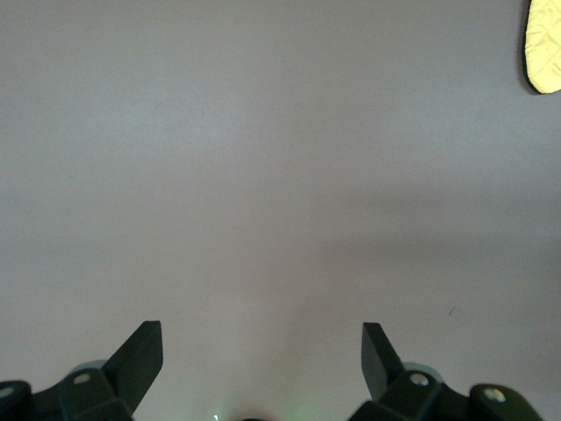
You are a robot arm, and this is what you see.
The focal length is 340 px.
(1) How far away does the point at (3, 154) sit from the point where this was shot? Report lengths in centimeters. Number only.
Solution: 60.1
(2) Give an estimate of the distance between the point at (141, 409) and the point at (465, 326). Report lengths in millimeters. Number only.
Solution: 669
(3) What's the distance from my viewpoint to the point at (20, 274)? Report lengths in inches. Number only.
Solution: 25.2
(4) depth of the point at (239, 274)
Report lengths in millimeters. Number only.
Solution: 637
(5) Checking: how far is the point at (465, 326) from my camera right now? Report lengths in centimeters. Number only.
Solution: 65.4
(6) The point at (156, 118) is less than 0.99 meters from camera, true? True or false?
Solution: true
